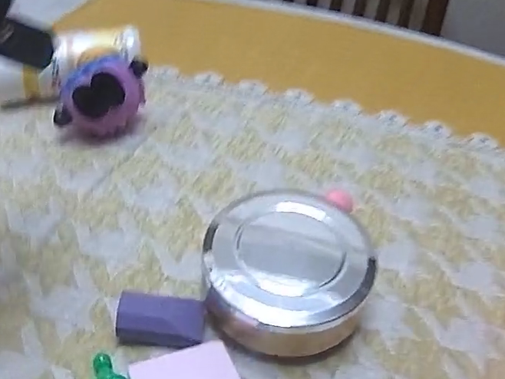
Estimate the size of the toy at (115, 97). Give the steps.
Physical size: about 5.3 cm
Endpoints: (60, 90), (145, 102)
Apparent size = sqrt((145 - 60)^2 + (102 - 90)^2) = 86 px
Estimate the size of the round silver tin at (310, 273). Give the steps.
Physical size: about 7.3 cm
Endpoints: (203, 273), (375, 273)
Apparent size = 375 - 203 = 172 px
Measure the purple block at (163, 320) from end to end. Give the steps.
Physical size: about 3.7 cm
Endpoints: (117, 317), (204, 324)
Apparent size = sqrt((204 - 117)^2 + (324 - 317)^2) = 87 px
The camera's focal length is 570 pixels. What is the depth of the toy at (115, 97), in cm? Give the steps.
Depth = focal length * physical size / apparent size = 570 * 5.3 / 86 = 35.1 cm
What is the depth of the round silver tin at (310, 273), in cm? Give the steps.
Depth = focal length * physical size / apparent size = 570 * 7.3 / 172 = 24.2 cm
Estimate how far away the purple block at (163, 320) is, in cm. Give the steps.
Depth = focal length * physical size / apparent size = 570 * 3.7 / 87 = 24.2 cm
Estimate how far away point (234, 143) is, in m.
0.362
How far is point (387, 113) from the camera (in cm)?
40.4
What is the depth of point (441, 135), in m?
0.388
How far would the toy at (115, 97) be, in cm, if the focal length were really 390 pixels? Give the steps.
Depth = focal length * physical size / apparent size = 390 * 5.3 / 86 = 24.0 cm
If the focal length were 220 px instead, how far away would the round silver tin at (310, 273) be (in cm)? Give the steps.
Depth = focal length * physical size / apparent size = 220 * 7.3 / 172 = 9.3 cm
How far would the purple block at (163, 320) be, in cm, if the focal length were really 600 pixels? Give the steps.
Depth = focal length * physical size / apparent size = 600 * 3.7 / 87 = 25.5 cm
